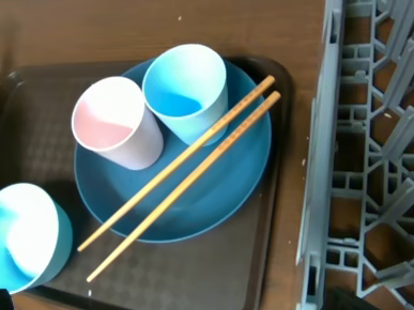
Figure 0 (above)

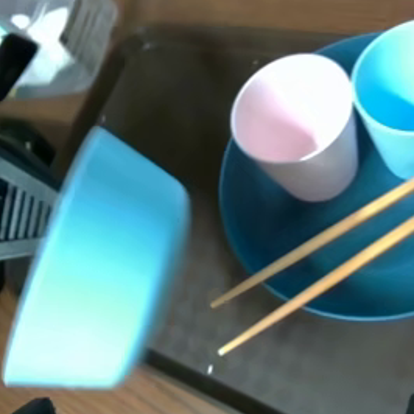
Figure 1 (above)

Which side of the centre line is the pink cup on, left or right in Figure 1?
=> Right.
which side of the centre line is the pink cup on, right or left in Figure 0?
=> Left.
